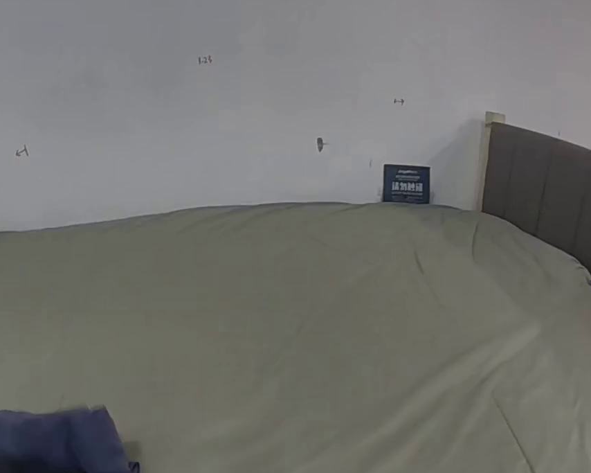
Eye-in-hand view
Camera distance of the surface at [70, 345]? Tell me briefly.
Answer:
503 millimeters, roughly.
Camera distance of the surface at [282, 332]? Tell me briefly.
Answer:
568 millimeters, roughly.
Camera distance of the surface at [189, 84]? Tell me briefly.
Answer:
1173 millimeters, roughly.
Camera distance of the surface at [356, 398]? Tell me briefly.
Answer:
449 millimeters, roughly.
